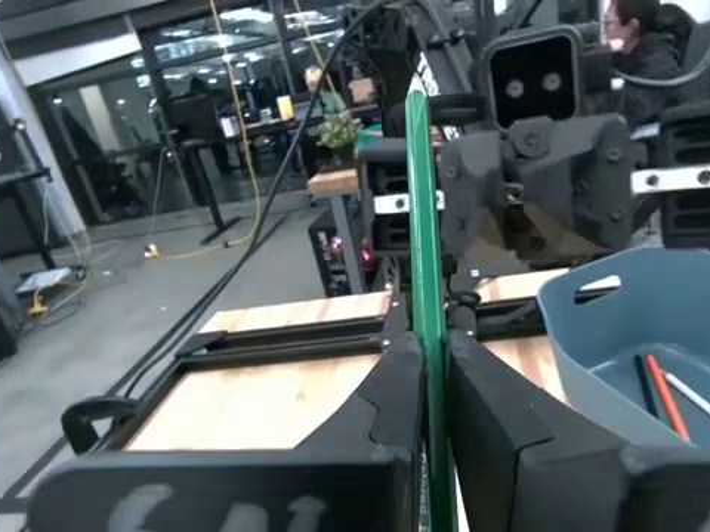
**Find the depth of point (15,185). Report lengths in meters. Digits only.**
4.274

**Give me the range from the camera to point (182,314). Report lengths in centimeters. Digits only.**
331.9

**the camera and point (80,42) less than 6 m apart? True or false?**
True.

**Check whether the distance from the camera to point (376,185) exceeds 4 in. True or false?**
True.

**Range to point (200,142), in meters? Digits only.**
4.294

